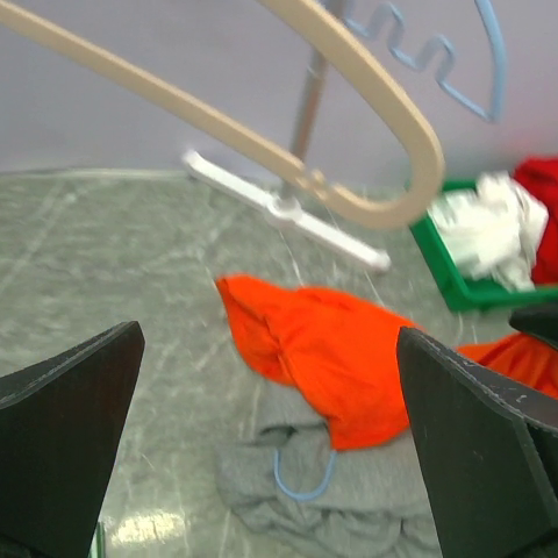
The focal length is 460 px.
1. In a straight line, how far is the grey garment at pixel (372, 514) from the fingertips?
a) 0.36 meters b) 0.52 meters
a
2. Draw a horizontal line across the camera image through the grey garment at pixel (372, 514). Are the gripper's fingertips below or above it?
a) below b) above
b
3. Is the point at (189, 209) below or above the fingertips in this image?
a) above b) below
a
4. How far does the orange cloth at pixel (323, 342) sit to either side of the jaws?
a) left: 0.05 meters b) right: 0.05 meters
b
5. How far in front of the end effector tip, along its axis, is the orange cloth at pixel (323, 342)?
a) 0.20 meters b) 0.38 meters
a
